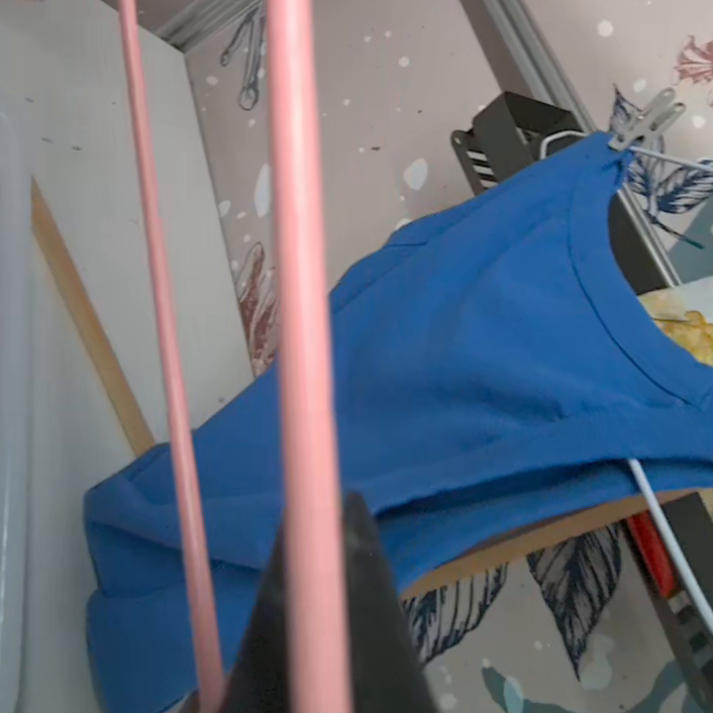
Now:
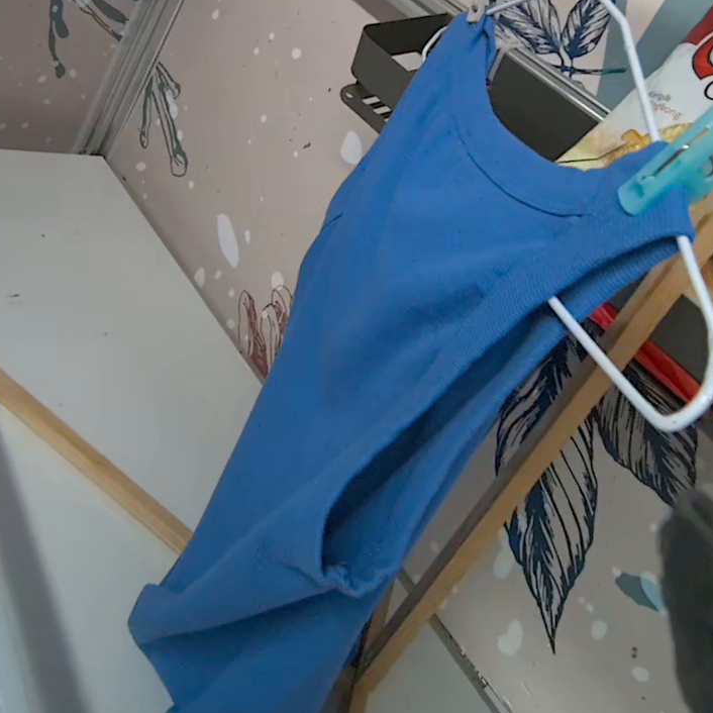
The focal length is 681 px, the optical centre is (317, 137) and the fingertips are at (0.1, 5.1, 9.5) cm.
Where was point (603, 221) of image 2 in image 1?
[710, 422]
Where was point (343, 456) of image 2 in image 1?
[375, 483]
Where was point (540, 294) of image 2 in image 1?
[625, 450]
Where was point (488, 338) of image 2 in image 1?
[556, 458]
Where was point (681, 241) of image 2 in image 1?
out of view
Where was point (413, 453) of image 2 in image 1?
[435, 510]
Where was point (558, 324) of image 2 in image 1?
[630, 485]
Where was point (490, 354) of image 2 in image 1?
[547, 471]
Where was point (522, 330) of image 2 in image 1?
[586, 467]
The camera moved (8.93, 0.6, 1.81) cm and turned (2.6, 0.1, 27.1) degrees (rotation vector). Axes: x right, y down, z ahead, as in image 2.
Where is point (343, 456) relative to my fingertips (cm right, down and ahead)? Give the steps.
Same point in image 1: (375, 483)
Lens distortion: small
Corrected for the turn = (375, 483) rotated by (-2.6, -0.1, -27.1) degrees = (537, 455)
Disparity in x = 537 - 343 = 194 px
Pixels from centre = 537 - 317 = 220 px
Depth = (focal length * move right - pixels from centre * move ahead) / disparity = (681 * 8.93 - 220 * 1.81) / 194 = (6081.33 - 398.2) / 194 = 5683.13 / 194 = 29.3 cm
Right of the camera ≈ 1.1 cm
Down from the camera ≈ 12.9 cm
From the fingertips = (right, down, depth) - fingertips = (1.1, 12.9, 29.3) - (0.1, 5.1, 9.5) = (1.0, 7.8, 19.8) cm
Between the fingers? no
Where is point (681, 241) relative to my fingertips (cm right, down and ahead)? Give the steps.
Same point in image 1: out of view, so can't triangulate
Estimated depth ≈ 23.3 cm
Right of the camera ≈ 12.4 cm
Down from the camera ≈ 3.3 cm
From the fingertips = (right, down, depth) - fingertips = (12.4, 3.3, 23.3) - (0.1, 5.1, 9.5) = (12.3, -1.8, 13.8) cm
Between the fingers? no
